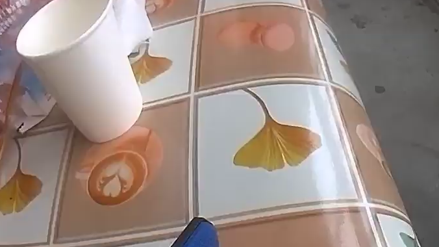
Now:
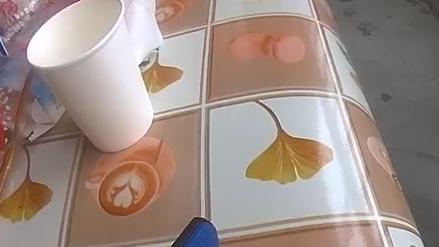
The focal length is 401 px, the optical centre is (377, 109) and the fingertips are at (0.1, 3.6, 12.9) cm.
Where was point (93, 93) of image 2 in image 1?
[82, 84]
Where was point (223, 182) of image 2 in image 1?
[210, 170]
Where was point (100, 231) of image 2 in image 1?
[90, 220]
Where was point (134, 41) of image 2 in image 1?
[123, 31]
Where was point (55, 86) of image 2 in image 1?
[45, 78]
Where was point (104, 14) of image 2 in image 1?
[92, 3]
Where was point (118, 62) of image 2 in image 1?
[106, 52]
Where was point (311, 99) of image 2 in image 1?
[300, 86]
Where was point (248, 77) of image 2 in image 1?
[237, 65]
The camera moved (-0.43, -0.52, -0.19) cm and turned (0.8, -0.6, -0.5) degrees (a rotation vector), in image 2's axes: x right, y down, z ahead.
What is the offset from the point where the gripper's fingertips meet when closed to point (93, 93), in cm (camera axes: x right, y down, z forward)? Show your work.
Match in image 1: (82, 84)
Lens distortion: too large to triangulate
Depth by eye ≈ 18.5 cm
Right of the camera ≈ -16.1 cm
Down from the camera ≈ -0.9 cm
From the fingertips = (right, down, depth) - fingertips = (-16.1, -0.9, 18.5) - (0.1, 3.6, 12.9) = (-16.2, -4.5, 5.6) cm
Between the fingers? no
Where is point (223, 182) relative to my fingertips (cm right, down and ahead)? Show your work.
Match in image 1: (210, 170)
Lens distortion: too large to triangulate
Depth by eye ≈ 21.5 cm
Right of the camera ≈ -8.9 cm
Down from the camera ≈ 4.2 cm
From the fingertips = (right, down, depth) - fingertips = (-8.9, 4.2, 21.5) - (0.1, 3.6, 12.9) = (-9.0, 0.6, 8.6) cm
Between the fingers? no
